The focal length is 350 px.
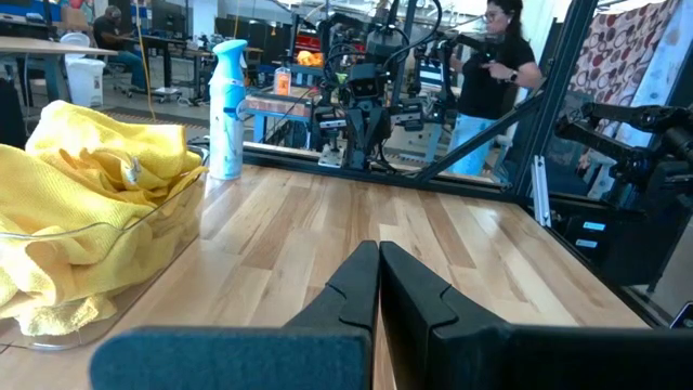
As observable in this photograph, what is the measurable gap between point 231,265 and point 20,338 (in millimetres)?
182

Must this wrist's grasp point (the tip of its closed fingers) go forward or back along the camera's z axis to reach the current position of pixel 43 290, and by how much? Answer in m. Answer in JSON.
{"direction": "forward", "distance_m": 0.132}

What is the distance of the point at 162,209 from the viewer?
34.8cm

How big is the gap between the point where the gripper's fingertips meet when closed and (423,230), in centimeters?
47.2

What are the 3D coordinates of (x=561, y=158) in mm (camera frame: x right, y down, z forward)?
(1722, -323, 2822)

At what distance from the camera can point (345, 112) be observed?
586 mm

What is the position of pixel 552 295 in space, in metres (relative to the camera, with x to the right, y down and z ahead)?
(0.258, 0.123, 0.441)

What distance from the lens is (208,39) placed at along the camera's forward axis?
13.575ft

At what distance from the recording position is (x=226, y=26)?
4.082m

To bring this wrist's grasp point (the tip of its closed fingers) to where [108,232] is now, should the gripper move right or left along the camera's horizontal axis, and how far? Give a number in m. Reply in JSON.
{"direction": "left", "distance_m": 0.200}

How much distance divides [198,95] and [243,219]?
14.743 feet

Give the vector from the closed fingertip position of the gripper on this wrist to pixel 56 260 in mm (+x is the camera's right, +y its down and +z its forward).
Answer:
(-220, 26, 140)

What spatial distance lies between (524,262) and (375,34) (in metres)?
0.439

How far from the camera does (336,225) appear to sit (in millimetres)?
539

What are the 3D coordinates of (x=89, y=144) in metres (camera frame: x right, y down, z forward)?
(-0.235, -0.049, 0.314)

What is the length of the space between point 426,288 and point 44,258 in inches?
11.14

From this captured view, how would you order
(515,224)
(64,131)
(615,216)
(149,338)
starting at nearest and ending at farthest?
1. (149,338)
2. (64,131)
3. (515,224)
4. (615,216)

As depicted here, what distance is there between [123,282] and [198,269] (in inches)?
3.50

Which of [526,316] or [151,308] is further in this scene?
[526,316]

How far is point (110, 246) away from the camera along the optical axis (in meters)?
0.279

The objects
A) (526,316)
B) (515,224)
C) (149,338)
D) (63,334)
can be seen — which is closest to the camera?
(149,338)

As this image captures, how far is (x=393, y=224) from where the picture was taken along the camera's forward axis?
1.882 ft

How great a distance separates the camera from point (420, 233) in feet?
1.826

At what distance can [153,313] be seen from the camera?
31.6cm

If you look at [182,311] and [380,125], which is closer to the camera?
[182,311]

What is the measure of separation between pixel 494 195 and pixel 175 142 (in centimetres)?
63.8
